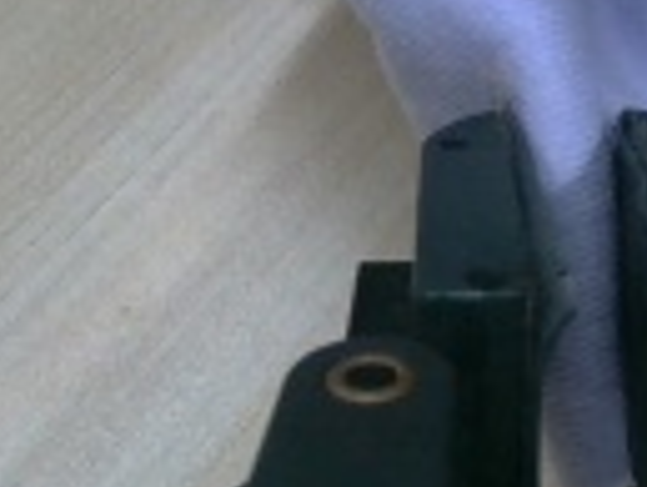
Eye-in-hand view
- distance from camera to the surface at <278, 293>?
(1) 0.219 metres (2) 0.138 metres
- (2)
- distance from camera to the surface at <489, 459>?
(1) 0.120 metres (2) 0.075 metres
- (2)
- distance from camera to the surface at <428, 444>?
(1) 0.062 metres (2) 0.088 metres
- (1)
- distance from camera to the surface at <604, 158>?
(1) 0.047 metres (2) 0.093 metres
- (2)
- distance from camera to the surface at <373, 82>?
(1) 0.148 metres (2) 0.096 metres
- (1)
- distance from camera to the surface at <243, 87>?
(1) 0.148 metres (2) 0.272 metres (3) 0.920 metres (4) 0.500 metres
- (1)
